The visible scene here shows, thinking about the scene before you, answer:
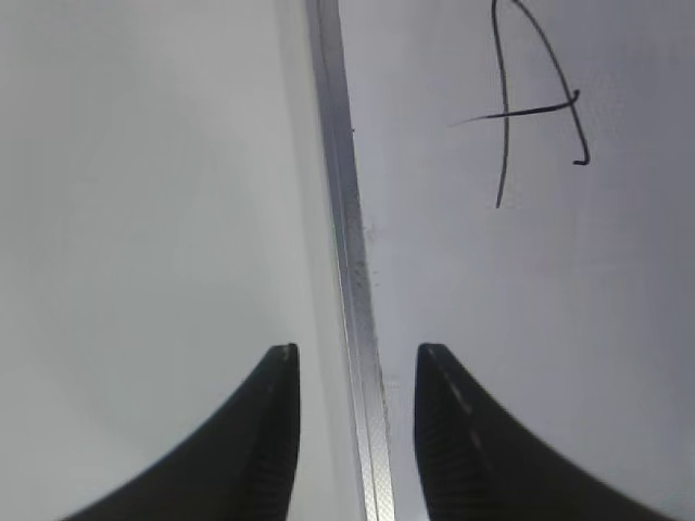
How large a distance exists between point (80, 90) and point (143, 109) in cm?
3.4

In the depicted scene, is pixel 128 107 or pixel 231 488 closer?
pixel 231 488

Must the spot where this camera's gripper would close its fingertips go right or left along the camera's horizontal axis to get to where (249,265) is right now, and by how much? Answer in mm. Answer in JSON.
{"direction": "left", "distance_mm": 60}

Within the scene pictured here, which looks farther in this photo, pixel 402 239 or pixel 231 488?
pixel 402 239

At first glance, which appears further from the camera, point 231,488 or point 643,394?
point 643,394

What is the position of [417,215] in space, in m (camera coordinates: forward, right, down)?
(0.308, 0.040, -0.016)

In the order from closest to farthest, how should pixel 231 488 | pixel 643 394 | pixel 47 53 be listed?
pixel 231 488
pixel 47 53
pixel 643 394

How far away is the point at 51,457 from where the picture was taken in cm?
31.4

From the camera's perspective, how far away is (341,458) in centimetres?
32.5

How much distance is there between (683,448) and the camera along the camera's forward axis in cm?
33.4

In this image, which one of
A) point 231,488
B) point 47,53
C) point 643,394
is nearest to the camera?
point 231,488

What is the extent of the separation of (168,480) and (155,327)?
0.257 meters

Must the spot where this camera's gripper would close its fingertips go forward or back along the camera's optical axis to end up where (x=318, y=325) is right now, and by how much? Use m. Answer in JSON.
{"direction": "forward", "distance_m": 0.195}

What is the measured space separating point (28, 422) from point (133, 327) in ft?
0.270

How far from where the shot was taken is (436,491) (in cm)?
9.8

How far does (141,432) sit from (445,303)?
0.636 feet

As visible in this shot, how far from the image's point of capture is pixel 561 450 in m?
0.329

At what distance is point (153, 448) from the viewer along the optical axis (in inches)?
12.49

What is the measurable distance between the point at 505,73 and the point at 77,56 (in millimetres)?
233

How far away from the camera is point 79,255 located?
0.990ft

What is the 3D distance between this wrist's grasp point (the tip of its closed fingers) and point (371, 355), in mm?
198

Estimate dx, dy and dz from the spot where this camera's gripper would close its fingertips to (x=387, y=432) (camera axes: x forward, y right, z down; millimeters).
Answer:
(201, 21, 78)

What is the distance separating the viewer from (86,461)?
0.316 meters

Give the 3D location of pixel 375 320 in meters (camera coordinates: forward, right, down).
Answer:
(0.313, 0.016, 0.046)

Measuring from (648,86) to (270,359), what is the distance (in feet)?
0.974

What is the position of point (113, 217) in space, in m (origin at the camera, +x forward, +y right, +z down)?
(0.301, -0.131, -0.014)

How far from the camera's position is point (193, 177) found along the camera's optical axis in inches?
11.85
